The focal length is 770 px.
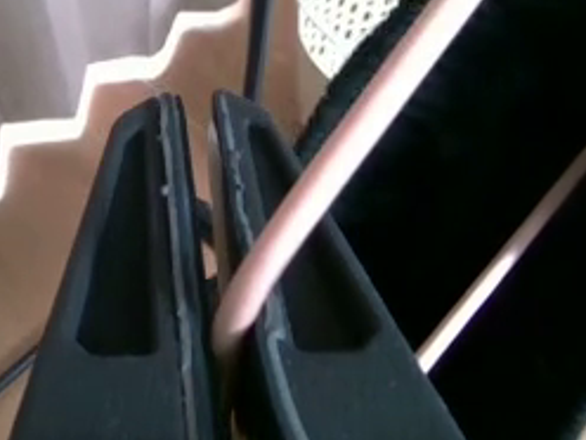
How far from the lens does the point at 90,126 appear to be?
1304mm

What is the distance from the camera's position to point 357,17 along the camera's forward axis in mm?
1286

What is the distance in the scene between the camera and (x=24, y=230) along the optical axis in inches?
50.81

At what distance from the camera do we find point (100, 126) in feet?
4.310

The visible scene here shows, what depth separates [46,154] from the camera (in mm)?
1351

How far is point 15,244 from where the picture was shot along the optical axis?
50.39 inches

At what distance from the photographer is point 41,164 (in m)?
1.346
